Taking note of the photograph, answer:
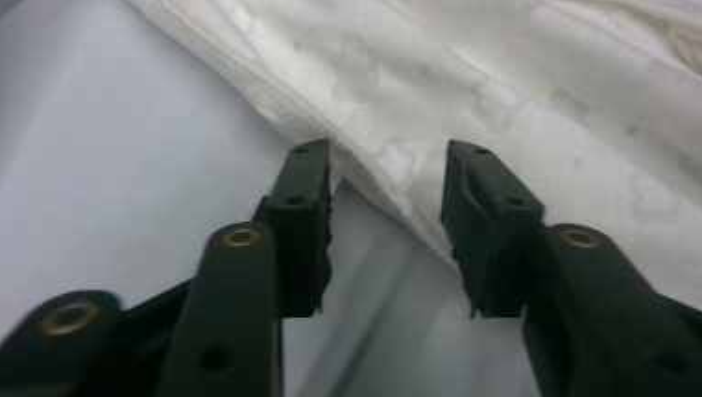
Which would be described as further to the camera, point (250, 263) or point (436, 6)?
point (436, 6)

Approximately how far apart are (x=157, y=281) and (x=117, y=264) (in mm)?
13

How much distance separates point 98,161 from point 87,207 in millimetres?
14

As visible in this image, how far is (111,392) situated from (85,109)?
94 millimetres

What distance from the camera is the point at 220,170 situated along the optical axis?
113 millimetres

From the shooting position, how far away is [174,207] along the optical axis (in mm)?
108

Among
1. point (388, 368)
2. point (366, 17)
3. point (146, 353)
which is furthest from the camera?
point (366, 17)

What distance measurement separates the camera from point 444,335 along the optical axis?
97 mm

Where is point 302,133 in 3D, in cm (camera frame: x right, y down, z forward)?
(-1.2, -1.6, 10.2)

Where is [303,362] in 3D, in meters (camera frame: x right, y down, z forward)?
(-0.011, 0.039, 0.095)

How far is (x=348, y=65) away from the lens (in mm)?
118

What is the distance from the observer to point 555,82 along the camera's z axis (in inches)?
4.86

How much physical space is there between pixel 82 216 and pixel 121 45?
0.058m

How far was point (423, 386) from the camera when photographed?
0.306 feet

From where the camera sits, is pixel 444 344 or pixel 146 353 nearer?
pixel 146 353

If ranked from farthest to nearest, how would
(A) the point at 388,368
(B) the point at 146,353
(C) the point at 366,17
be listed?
1. (C) the point at 366,17
2. (A) the point at 388,368
3. (B) the point at 146,353

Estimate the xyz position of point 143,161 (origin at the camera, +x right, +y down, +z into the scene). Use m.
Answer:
(-0.058, -0.010, 0.113)

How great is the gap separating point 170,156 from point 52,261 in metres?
0.039

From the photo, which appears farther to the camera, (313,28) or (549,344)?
(313,28)

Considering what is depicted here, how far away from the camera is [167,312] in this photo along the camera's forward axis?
0.067 meters

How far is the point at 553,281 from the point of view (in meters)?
0.065

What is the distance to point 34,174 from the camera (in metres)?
0.111
